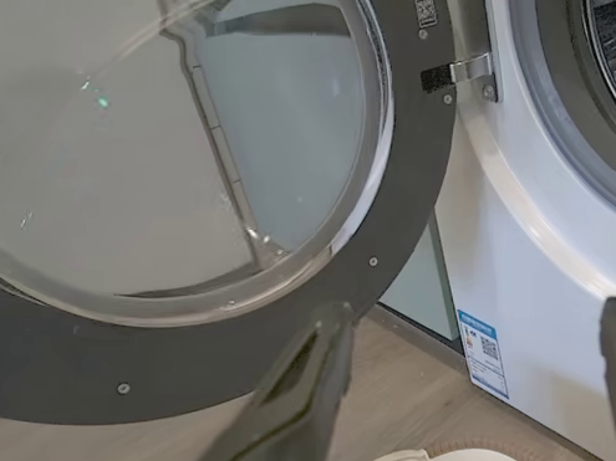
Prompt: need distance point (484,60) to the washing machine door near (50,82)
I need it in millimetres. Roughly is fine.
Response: 311

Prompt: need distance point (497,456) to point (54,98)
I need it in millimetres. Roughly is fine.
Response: 422

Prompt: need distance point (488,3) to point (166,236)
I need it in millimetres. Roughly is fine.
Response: 301

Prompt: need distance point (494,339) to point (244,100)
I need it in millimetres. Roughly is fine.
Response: 396

